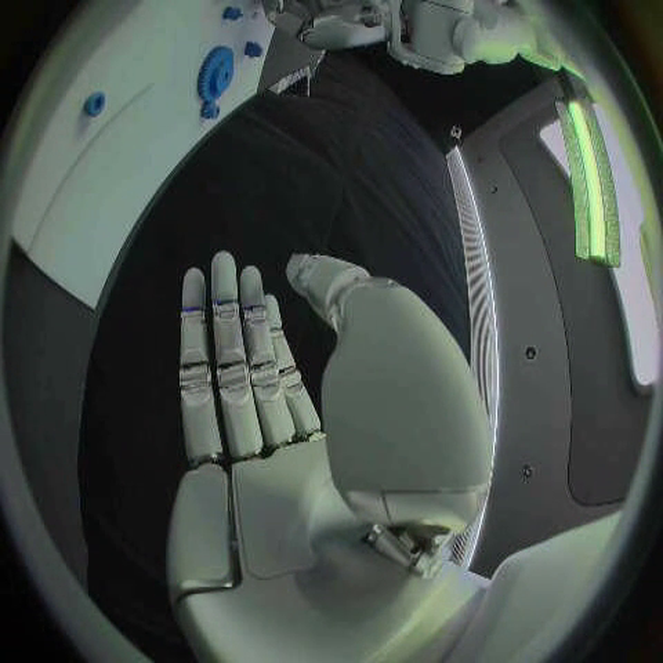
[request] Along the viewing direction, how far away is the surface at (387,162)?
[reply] The depth is 101.4 cm.
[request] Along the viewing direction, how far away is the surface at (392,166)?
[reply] The depth is 103.3 cm.
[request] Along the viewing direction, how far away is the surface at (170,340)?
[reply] The depth is 38.1 cm.
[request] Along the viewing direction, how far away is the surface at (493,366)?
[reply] The depth is 101.4 cm.
